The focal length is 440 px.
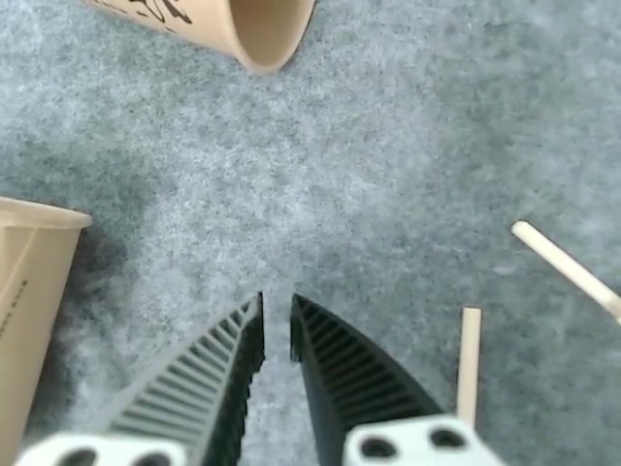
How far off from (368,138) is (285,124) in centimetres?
3.0

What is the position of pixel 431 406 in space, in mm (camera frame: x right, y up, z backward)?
(23, -33, -84)

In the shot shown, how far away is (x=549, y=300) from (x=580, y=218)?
0.030 meters

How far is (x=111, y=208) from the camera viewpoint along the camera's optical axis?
162 mm

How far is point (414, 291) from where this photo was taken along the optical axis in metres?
0.151

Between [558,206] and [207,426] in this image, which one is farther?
[558,206]

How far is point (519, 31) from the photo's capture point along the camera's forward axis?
15.8 cm

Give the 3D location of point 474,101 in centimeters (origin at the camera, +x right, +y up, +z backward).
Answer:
(5.9, 4.7, -15.6)

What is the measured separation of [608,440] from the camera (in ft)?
0.461

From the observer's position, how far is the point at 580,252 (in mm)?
148

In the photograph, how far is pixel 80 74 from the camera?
0.555 feet

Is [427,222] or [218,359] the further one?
[427,222]

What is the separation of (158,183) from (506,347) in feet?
0.439

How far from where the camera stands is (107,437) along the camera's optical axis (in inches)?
2.85

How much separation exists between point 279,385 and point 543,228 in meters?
0.105

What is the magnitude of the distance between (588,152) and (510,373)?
8.0 centimetres

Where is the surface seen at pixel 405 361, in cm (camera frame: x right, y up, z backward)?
(3.2, -4.3, -14.9)

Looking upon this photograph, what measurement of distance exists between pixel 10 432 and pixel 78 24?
0.148 metres

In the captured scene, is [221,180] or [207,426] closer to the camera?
[207,426]

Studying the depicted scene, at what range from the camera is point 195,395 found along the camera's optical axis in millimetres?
86

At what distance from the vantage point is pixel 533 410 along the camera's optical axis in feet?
0.471
